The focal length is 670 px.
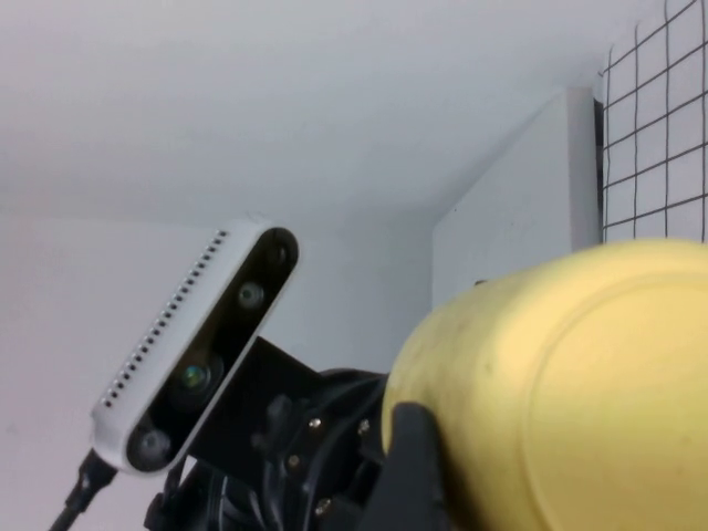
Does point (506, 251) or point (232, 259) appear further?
point (506, 251)

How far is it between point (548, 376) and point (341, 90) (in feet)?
2.27

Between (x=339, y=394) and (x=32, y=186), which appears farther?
(x=32, y=186)

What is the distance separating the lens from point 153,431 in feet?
0.62

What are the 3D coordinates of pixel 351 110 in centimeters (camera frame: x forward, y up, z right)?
(79.7, 20.2, 0.0)

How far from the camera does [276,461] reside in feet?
0.66

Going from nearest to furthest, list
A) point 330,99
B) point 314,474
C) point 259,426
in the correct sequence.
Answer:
point 314,474 < point 259,426 < point 330,99

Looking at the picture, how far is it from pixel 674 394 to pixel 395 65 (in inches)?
25.38

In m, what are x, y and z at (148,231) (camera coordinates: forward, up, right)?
(1.177, 0.084, -0.354)

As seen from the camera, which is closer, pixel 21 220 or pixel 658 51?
pixel 658 51

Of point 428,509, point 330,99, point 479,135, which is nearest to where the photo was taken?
point 428,509

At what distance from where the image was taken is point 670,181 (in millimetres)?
540

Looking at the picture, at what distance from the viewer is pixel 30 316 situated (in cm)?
111.0

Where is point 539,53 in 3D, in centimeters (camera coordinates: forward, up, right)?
(66.3, 22.2, 18.4)

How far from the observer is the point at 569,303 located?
0.10 meters

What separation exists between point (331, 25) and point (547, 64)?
0.22m

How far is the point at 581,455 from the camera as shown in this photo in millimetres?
96

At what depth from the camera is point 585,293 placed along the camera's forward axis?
0.10 meters

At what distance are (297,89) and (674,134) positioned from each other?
0.39 meters

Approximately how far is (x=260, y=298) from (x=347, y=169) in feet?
2.65

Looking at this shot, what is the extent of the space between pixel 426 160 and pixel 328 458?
0.81 metres

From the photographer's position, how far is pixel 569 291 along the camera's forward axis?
0.10 metres

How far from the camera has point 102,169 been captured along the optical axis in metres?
1.00
